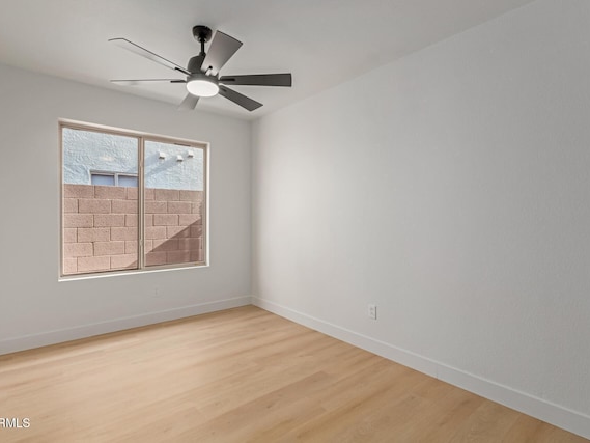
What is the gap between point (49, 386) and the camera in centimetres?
232

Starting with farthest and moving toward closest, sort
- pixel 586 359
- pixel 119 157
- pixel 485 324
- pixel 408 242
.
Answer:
pixel 119 157, pixel 408 242, pixel 485 324, pixel 586 359

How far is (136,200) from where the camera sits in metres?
3.73

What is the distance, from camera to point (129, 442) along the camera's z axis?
1747 mm

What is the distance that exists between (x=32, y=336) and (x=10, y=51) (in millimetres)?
2471

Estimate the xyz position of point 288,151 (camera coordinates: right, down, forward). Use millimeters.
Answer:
(-78, -834, 3931)

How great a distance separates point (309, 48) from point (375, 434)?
2.70m

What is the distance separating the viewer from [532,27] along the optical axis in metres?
2.05

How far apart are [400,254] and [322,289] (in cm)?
104

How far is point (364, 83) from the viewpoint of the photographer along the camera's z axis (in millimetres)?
3040

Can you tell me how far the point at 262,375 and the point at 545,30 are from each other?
297cm

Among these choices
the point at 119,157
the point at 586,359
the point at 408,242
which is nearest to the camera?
the point at 586,359

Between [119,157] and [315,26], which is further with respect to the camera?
[119,157]

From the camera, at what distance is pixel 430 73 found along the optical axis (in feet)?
8.41

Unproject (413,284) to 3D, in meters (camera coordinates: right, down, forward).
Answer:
(0.96, 0.52, 2.69)

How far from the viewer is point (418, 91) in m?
2.64

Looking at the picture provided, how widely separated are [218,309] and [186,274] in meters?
0.65

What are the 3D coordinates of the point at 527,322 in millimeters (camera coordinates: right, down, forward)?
(1456, 631, 2084)

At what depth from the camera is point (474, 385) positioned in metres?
2.31

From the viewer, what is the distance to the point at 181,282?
3.93 meters

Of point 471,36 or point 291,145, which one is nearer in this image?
point 471,36

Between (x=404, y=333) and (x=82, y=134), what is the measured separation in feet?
12.0

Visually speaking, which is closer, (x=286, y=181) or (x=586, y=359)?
(x=586, y=359)
